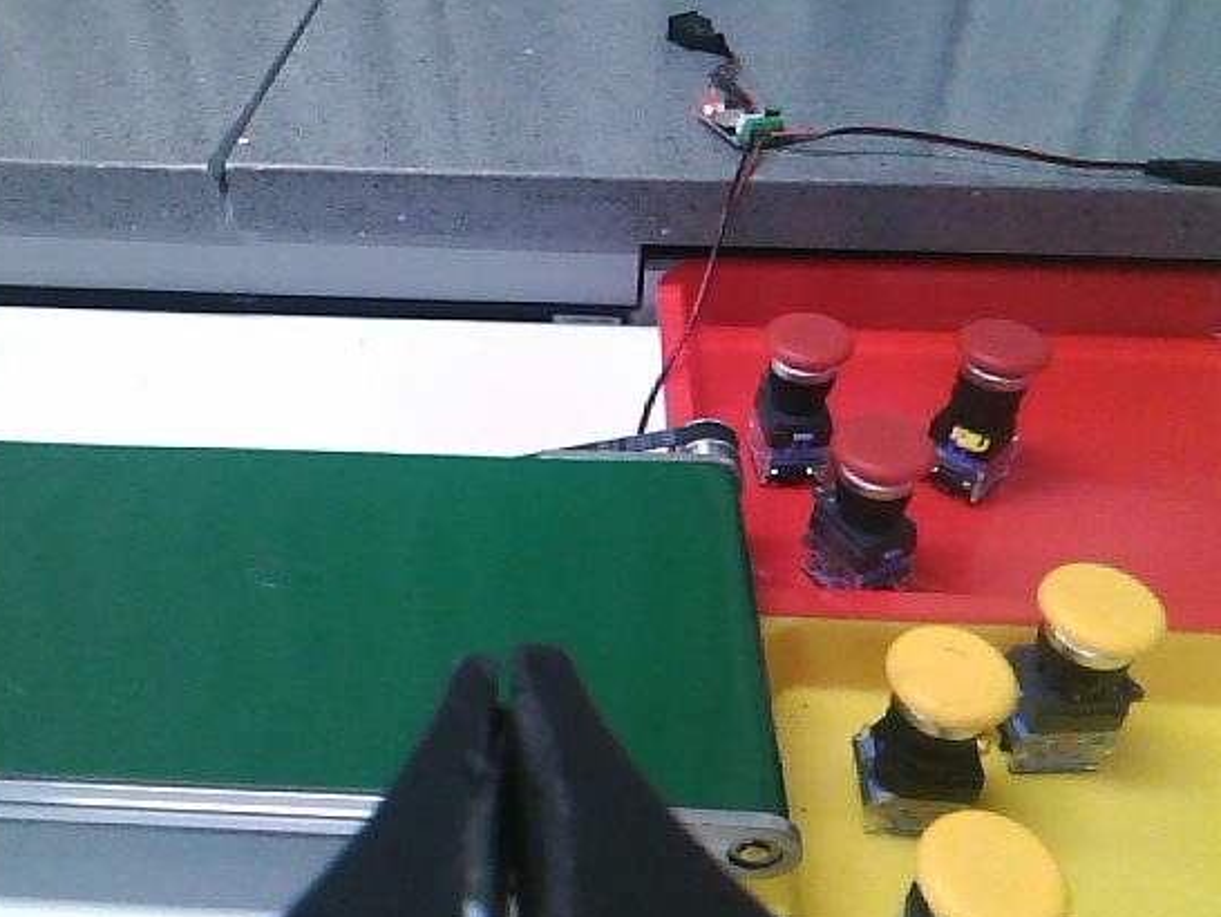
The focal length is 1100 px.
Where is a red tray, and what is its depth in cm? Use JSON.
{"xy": [1114, 484], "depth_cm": 50.7}
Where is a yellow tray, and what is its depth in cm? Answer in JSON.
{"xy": [1134, 826], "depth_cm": 38.0}
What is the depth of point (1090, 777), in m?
0.394
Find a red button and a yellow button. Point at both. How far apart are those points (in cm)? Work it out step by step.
Red button: pixel (806, 341), depth ≈ 47.1 cm
Yellow button: pixel (994, 889), depth ≈ 28.5 cm
Gap across the image ≈ 15.7 cm
Depth gap = 47.1 − 28.5 = 18.6 cm
Distance = √(gap across the image² + depth gap²) = √(15.7² + 18.6²) = 24.3 cm
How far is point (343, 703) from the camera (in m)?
0.343
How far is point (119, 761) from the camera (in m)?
0.328
